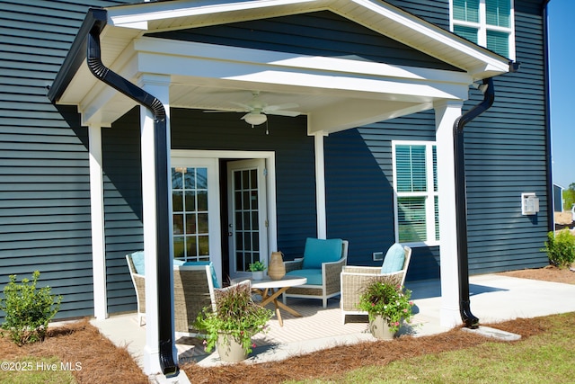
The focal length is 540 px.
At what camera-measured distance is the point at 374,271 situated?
611 cm

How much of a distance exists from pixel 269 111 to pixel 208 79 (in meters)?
2.80

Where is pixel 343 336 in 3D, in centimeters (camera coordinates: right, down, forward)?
(55, 141, 521)

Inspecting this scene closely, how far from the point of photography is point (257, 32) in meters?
4.68

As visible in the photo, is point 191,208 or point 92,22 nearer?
point 92,22

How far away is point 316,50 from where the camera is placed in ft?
16.3

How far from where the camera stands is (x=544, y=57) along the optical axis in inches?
392

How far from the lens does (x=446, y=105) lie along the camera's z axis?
18.6 feet

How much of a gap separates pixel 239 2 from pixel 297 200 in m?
3.92

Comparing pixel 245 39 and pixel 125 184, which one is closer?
pixel 245 39

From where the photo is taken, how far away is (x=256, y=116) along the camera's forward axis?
21.2ft

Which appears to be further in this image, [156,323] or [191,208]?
[191,208]

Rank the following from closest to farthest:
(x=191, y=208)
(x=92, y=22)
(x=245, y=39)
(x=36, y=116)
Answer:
1. (x=92, y=22)
2. (x=245, y=39)
3. (x=36, y=116)
4. (x=191, y=208)

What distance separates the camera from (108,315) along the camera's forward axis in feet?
20.9

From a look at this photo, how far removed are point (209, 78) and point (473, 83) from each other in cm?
307

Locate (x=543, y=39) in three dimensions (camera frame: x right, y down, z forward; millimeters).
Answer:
(4759, -2843, 9984)

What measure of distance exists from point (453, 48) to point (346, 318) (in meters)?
3.07

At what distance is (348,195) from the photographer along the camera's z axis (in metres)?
8.27

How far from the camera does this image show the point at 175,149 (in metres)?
7.06

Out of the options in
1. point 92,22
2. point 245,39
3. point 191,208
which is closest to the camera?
point 92,22

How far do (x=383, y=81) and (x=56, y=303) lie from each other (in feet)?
14.2

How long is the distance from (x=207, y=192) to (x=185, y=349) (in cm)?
284

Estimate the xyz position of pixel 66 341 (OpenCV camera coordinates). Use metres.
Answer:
(-2.15, 1.45, 5.22)
